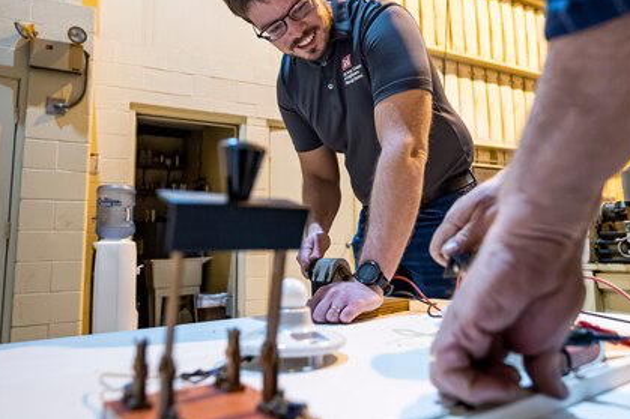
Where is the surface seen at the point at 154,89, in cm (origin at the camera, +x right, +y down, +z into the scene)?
(-91, -69, 291)

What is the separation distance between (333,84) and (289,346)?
0.94 m

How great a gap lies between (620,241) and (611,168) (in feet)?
11.1

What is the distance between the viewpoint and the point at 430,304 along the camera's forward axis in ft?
3.53

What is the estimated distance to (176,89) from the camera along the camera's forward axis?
2962 millimetres

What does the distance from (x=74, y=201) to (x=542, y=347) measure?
2449 mm

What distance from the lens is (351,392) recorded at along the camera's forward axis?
1.64 ft

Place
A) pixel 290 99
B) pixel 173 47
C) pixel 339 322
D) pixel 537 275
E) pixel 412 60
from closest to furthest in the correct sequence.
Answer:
1. pixel 537 275
2. pixel 339 322
3. pixel 412 60
4. pixel 290 99
5. pixel 173 47

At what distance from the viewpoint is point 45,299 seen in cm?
241

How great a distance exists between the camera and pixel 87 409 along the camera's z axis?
467mm

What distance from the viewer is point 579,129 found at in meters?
0.35

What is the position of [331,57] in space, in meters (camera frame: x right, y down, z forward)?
(0.05, -0.42, 1.36)

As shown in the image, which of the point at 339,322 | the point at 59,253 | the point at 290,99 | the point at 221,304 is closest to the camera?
the point at 339,322

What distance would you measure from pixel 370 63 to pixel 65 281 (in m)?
1.91

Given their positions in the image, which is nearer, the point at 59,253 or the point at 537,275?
the point at 537,275

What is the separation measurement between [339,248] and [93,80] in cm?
176

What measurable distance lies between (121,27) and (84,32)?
0.39 metres

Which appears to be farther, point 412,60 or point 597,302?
point 597,302

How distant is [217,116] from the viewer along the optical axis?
10.2 ft

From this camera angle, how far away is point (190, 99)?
3.00 metres

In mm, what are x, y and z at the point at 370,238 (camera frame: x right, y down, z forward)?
(127, 61, 1111)

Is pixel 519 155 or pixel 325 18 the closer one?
pixel 519 155

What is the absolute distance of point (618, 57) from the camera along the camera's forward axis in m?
0.33
